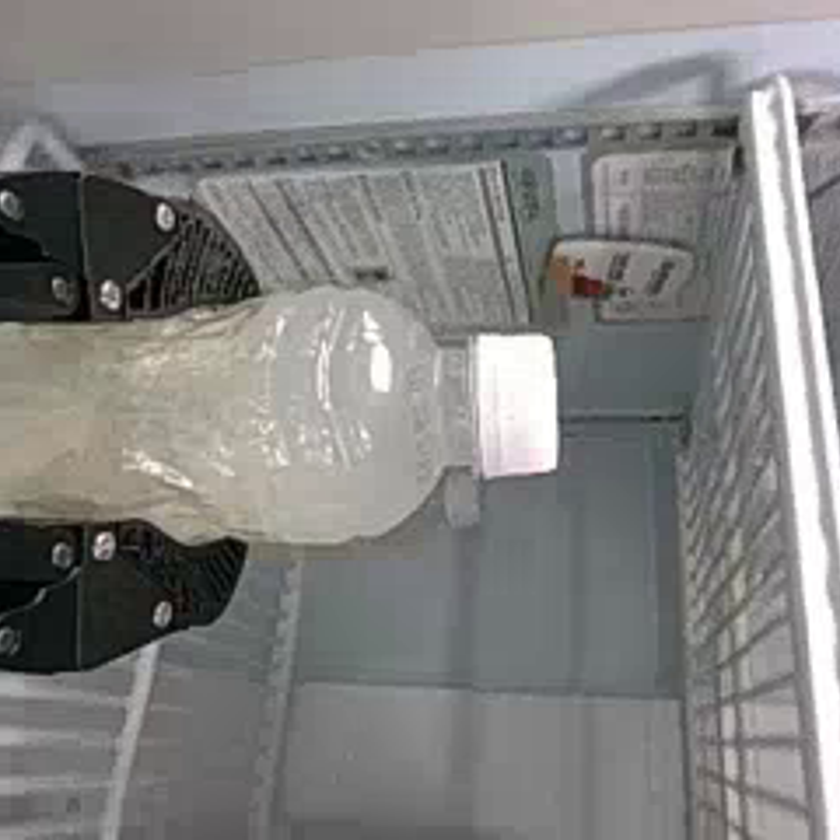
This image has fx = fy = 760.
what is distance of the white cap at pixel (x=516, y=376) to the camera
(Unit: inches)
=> Roughly 6.3 in
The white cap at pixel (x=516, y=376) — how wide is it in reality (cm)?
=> Roughly 1.7 cm
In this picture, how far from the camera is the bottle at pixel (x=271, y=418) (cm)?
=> Roughly 14.3 cm
